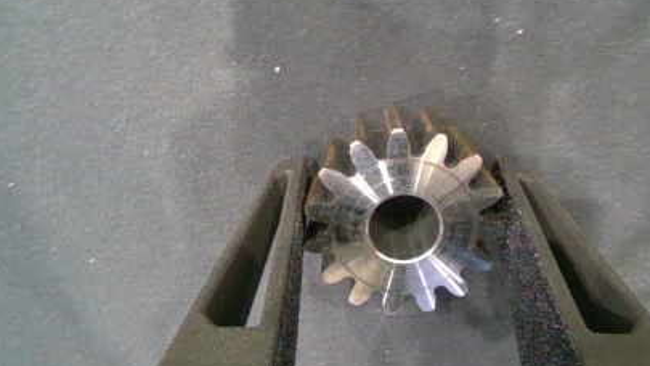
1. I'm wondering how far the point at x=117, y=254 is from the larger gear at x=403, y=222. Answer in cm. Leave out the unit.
7.9
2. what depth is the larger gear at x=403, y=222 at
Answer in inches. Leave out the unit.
4.7
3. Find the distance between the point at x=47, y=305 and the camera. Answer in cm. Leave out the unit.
15.0
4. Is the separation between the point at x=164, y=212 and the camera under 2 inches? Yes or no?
No.
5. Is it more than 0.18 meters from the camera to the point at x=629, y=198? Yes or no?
No.
